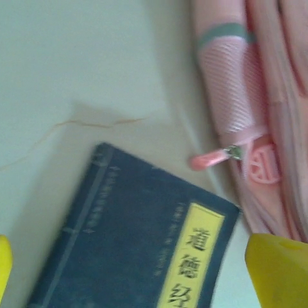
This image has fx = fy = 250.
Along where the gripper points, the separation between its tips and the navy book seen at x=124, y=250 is 6.1 cm.
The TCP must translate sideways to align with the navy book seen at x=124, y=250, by 0.2 cm left.
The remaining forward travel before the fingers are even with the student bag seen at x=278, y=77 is 14.1 cm.
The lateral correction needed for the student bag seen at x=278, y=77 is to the right.
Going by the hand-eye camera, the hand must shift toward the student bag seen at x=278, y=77 up.
